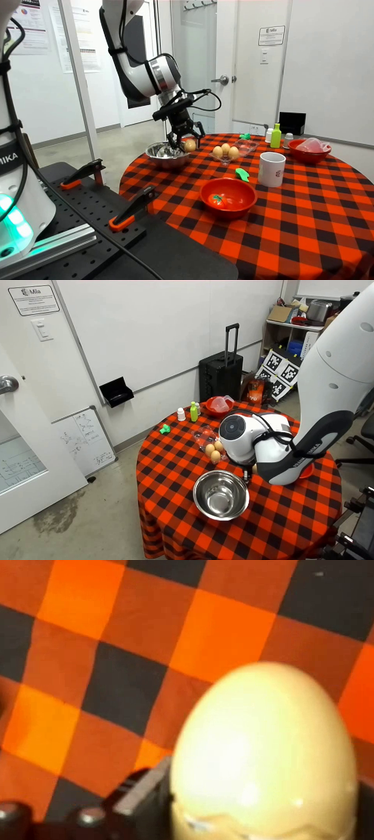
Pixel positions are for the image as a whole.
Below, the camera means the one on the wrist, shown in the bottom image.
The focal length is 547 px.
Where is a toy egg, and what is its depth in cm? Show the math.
Location: (262, 759)
Endpoints: (169, 785), (357, 780)
Size in pixels = sqrt((357 - 169)^2 + (785 - 780)^2) = 188 px
Real size ≈ 4.8 cm
Depth = focal length * real size / size in pixels = 547 * 4.8 / 188 = 14.0 cm
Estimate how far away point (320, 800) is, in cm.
13.2
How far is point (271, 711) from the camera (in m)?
0.138
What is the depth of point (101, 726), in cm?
30.5
